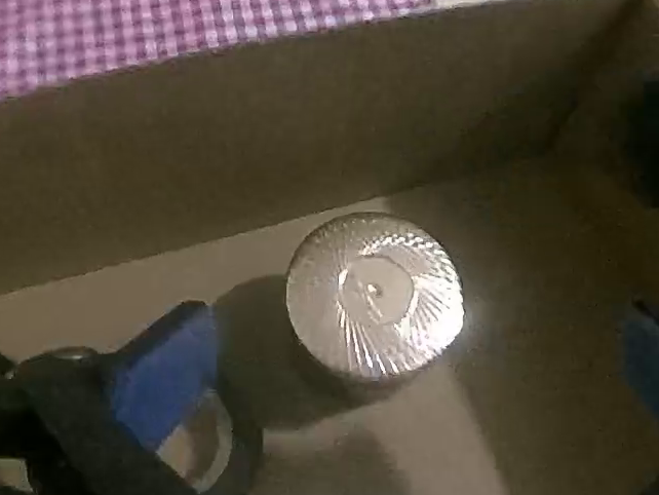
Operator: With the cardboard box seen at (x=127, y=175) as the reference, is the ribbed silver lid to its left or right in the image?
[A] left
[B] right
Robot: B
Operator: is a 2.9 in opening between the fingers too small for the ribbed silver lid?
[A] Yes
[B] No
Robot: B
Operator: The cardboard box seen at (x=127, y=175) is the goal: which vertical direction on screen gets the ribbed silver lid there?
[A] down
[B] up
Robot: B
